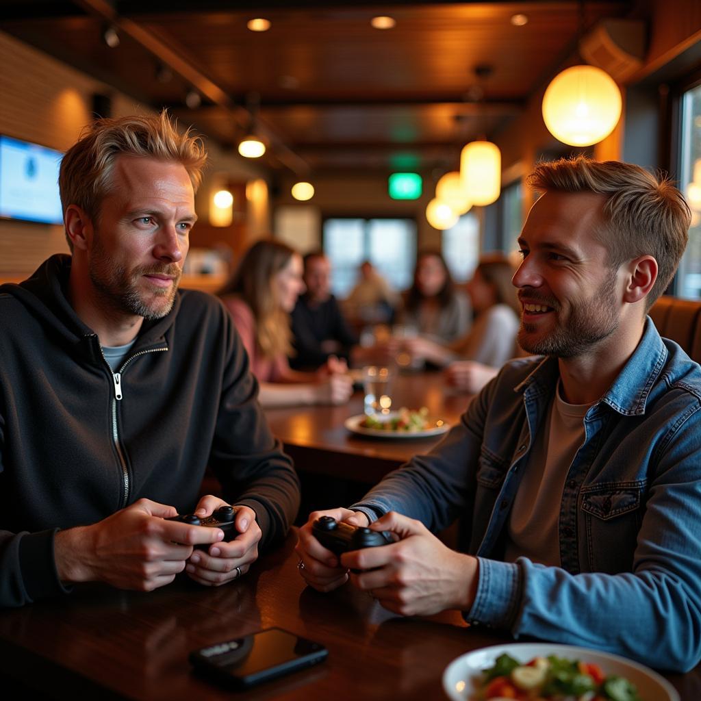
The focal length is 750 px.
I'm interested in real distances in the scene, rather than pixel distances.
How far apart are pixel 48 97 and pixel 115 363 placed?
5.44 meters

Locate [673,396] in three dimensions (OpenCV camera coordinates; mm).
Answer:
(525, 74, 1215)

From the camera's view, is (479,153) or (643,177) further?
(479,153)

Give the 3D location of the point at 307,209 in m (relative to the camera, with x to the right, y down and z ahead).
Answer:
(-0.79, -2.62, 13.88)

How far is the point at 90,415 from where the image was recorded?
1.49 m

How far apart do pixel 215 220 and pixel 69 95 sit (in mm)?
4319

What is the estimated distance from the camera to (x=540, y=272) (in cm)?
137

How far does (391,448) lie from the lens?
213 centimetres

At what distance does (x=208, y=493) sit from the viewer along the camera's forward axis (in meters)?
1.93

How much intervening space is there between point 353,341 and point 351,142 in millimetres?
5770

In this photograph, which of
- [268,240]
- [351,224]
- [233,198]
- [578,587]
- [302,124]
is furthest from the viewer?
[351,224]

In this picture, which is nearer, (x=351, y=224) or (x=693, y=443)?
(x=693, y=443)

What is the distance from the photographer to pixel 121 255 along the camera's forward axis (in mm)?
1573

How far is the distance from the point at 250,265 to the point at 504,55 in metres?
3.61

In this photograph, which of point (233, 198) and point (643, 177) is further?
point (233, 198)

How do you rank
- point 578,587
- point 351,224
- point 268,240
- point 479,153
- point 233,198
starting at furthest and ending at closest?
1. point 351,224
2. point 233,198
3. point 479,153
4. point 268,240
5. point 578,587

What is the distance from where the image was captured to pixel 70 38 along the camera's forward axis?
5.77m

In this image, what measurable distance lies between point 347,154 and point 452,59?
530 centimetres

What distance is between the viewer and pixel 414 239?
13.6 metres

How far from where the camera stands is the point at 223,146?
10.4 metres

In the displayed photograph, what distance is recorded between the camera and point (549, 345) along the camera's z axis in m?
1.35

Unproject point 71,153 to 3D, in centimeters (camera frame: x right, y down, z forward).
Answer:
(-61, -43, 162)

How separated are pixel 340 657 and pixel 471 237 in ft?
43.4
